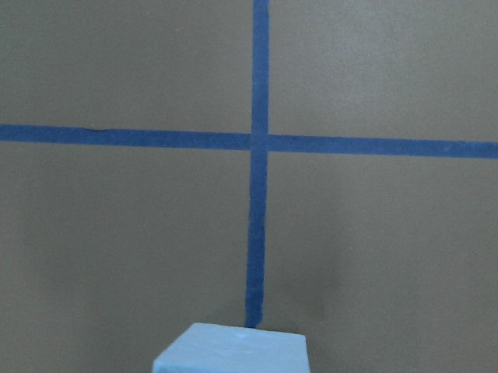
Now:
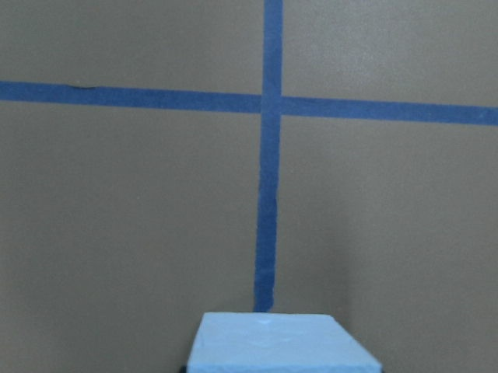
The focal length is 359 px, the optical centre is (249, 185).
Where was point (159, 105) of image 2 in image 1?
[162, 144]
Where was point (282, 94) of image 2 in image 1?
[269, 132]
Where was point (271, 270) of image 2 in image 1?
[259, 288]
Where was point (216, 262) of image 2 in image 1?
[212, 281]
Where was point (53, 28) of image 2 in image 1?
[71, 79]
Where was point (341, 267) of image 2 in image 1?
[321, 285]
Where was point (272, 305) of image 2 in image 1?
[261, 319]
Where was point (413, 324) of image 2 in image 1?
[386, 336]
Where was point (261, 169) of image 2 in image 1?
[250, 199]
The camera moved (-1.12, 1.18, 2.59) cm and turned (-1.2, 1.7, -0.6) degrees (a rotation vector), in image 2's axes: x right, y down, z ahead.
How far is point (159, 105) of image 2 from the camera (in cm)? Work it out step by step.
Match in image 1: (162, 144)
Lens distortion: small
With the camera's turn undone = (162, 144) rotated by (1.2, -1.7, 0.6) degrees = (151, 135)
Disparity in y = 135 - 105 = 30 px
Pixels from centre = 135 - 185 = -50 px
Depth = (focal length × move down - pixels from centre × move ahead) / disparity = (359 × 1.18 - (-50) × 2.59) / 30 = (423.62 - (-129.5)) / 30 = 553.12 / 30 = 18.4 cm
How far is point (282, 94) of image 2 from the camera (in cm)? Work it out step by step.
Match in image 1: (269, 132)
Lens distortion: small
With the camera's turn undone = (269, 132) rotated by (1.2, -1.7, 0.6) degrees = (259, 125)
Disparity in y = 125 - 94 = 31 px
Pixels from centre = 125 - 185 = -60 px
Depth = (focal length × move down - pixels from centre × move ahead) / disparity = (359 × 1.18 - (-60) × 2.59) / 31 = (423.62 - (-155.4)) / 31 = 579.02 / 31 = 18.7 cm
